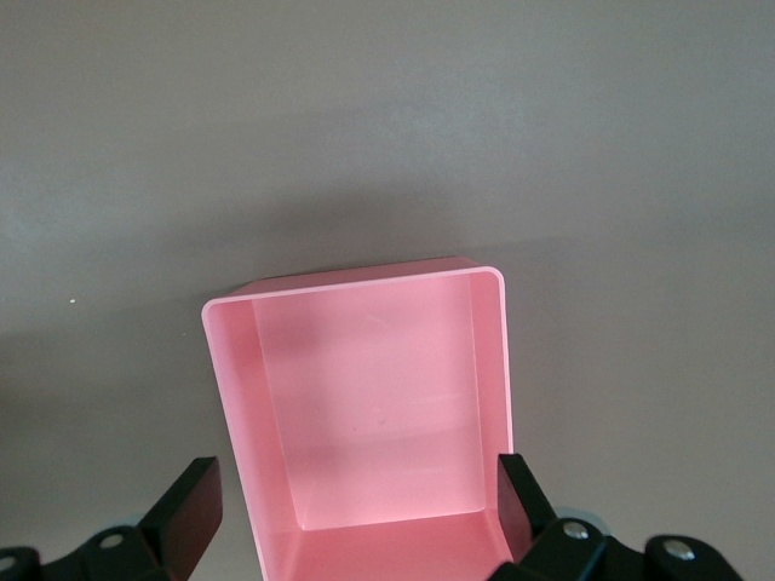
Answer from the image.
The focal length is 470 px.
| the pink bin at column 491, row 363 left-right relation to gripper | right |
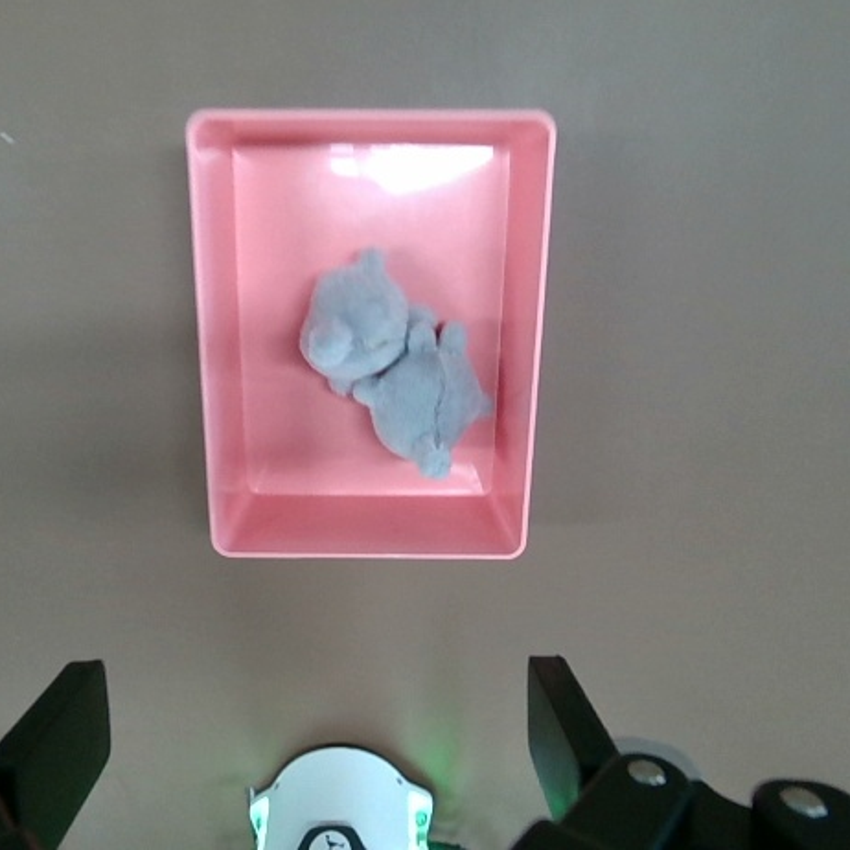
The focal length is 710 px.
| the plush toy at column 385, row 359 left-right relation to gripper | right |
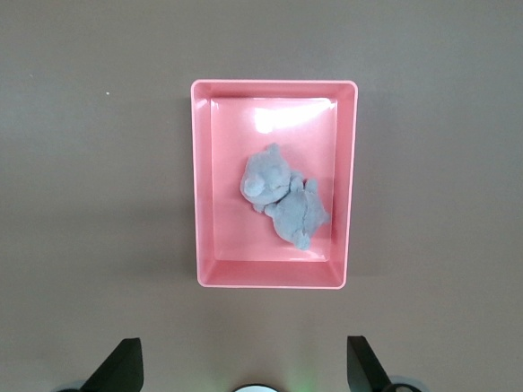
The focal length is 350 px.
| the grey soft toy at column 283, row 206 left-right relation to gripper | right |
